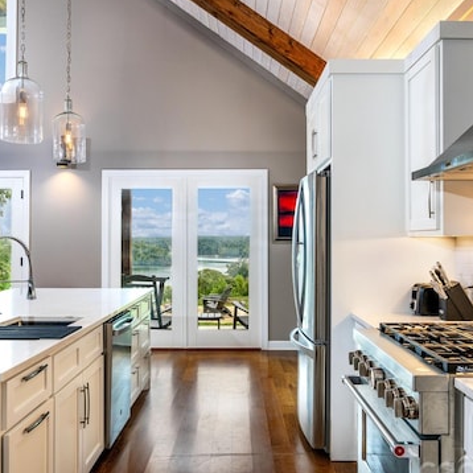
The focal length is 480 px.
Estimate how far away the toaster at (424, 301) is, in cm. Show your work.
Endpoints: (424, 283), (424, 316)
Physical size ≈ 18.6 cm
Apparent size = 316 - 283 = 33 px
Depth = focal length * physical size / apparent size = 480 * 18.6 / 33 = 270.5 cm
